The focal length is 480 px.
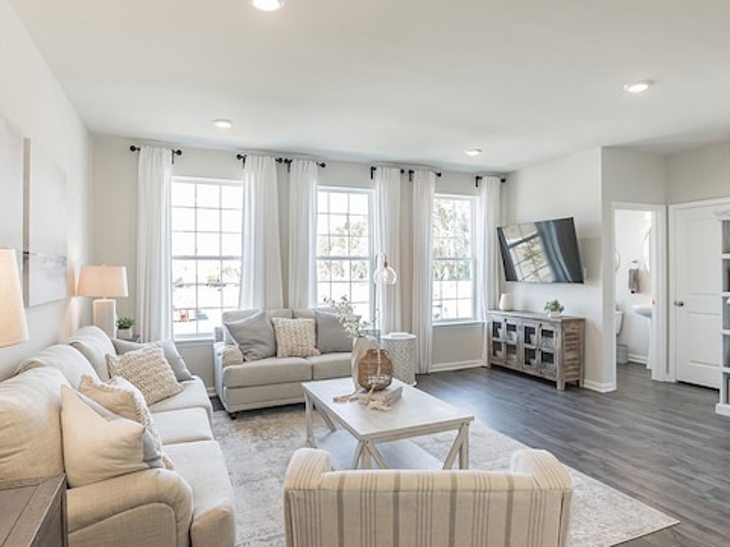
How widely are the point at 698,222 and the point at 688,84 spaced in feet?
8.00

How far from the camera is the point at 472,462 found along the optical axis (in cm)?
328

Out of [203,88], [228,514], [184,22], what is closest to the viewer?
[228,514]

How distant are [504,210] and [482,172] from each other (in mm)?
600

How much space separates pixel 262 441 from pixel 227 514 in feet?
6.23

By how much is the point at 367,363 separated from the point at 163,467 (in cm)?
158

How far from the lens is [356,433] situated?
2.58 metres

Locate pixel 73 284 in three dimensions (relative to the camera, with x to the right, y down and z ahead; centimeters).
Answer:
(-226, 9, 373)

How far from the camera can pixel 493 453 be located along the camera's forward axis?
340cm

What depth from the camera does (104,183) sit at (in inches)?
186

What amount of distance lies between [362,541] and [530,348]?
496 cm

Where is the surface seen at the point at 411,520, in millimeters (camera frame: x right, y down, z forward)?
(105, 558, 1079)

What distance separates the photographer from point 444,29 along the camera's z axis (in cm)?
258

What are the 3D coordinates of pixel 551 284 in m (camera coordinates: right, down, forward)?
(2.26, 0.14, 5.78)

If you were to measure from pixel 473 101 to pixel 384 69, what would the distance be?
93 cm

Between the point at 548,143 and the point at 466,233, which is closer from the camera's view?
the point at 548,143

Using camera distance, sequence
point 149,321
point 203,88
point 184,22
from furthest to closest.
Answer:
point 149,321, point 203,88, point 184,22

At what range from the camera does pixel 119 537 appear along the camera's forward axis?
1.61 meters

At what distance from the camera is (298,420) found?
416 cm

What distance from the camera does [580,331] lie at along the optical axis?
527 cm

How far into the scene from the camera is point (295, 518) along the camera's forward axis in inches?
43.0

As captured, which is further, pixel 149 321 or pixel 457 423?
pixel 149 321

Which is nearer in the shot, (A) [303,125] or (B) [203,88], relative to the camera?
(B) [203,88]
